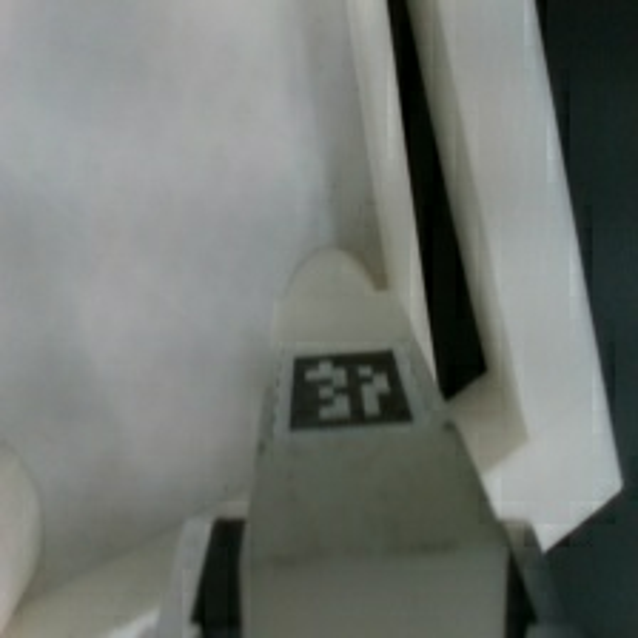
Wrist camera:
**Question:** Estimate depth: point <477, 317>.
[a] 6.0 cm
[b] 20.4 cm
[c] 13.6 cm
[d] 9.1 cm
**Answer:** c

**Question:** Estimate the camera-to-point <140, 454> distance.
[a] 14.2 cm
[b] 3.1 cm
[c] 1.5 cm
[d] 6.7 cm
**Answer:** a

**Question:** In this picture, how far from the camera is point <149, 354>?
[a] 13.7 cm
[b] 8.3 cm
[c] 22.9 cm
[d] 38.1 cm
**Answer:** a

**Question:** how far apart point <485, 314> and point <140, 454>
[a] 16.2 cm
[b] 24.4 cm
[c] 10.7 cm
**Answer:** c

